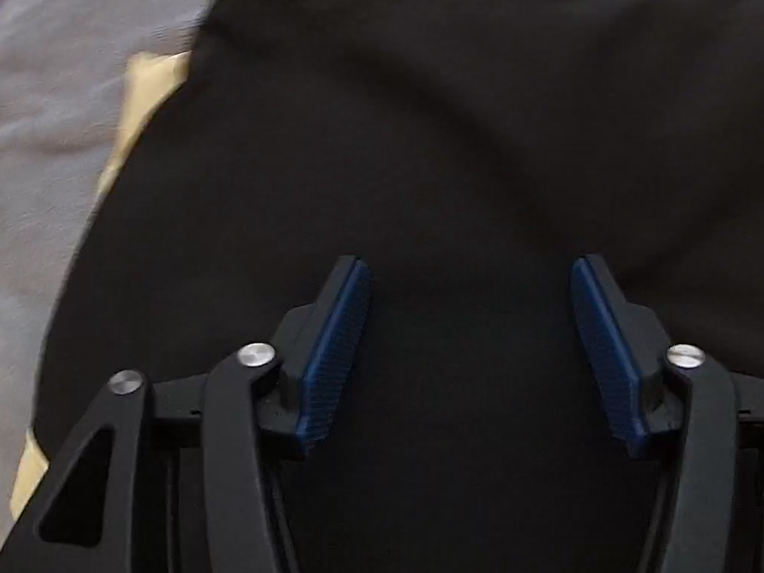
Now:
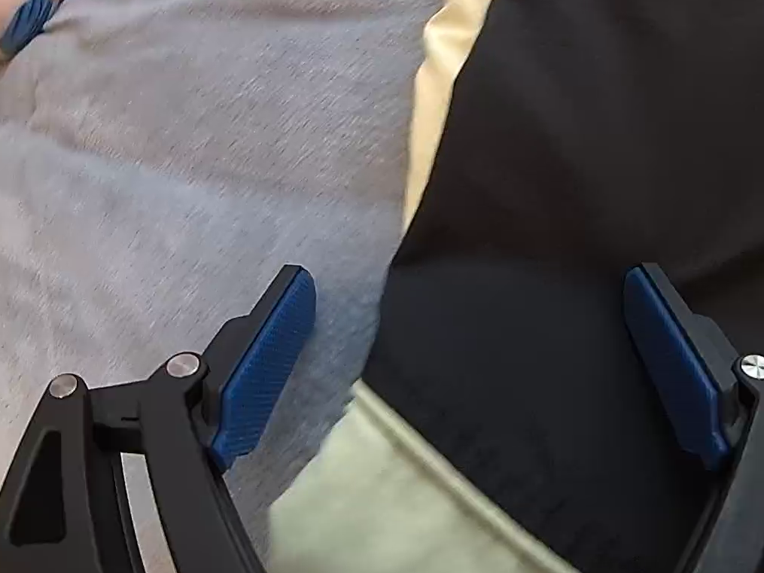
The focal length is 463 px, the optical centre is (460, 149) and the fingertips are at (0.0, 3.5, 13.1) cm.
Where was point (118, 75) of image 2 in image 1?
out of view
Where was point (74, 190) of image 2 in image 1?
out of view
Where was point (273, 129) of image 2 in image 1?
[41, 255]
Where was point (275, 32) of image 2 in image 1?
[45, 168]
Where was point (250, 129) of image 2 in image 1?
[33, 255]
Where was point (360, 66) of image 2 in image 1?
[85, 197]
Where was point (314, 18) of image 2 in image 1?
[69, 153]
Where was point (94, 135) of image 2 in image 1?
out of view
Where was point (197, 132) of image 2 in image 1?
[8, 258]
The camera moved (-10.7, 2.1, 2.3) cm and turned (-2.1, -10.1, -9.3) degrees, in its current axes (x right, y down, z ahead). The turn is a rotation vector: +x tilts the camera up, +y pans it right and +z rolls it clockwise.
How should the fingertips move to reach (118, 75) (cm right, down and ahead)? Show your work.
Same point in image 1: out of view, so can't triangulate
Estimated depth ≈ 19.9 cm
Right of the camera ≈ -18.6 cm
Down from the camera ≈ -4.0 cm
From the fingertips = (right, down, depth) − fingertips = (-18.6, -4.0, 19.9) − (0.0, 3.5, 13.1) = (-18.6, -7.5, 6.8) cm
Between the fingers? no
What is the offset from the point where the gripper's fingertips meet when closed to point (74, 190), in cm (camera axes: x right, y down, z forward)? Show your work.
Same point in image 1: out of view, so can't triangulate
Estimated depth ≈ 15.9 cm
Right of the camera ≈ -18.0 cm
Down from the camera ≈ 1.9 cm
From the fingertips = (right, down, depth) − fingertips = (-18.0, 1.9, 15.9) − (0.0, 3.5, 13.1) = (-18.0, -1.6, 2.8) cm
Between the fingers? no
